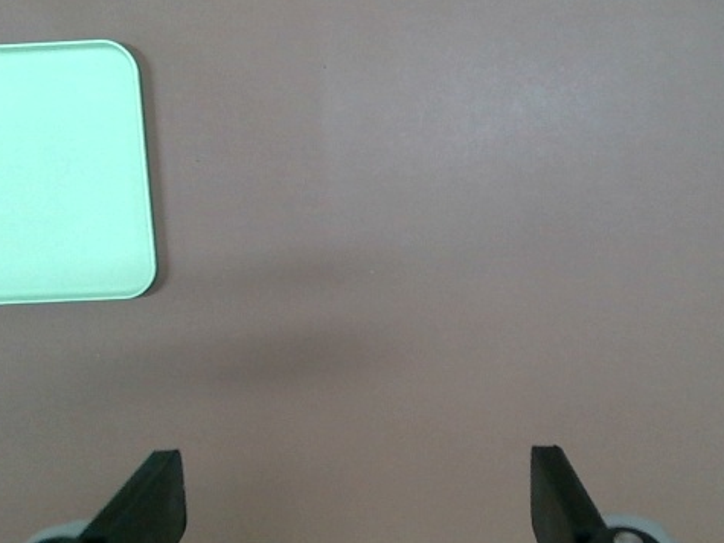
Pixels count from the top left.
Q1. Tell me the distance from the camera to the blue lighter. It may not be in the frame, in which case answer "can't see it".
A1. can't see it

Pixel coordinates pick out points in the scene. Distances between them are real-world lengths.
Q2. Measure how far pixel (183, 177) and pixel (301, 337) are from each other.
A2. 0.209 m

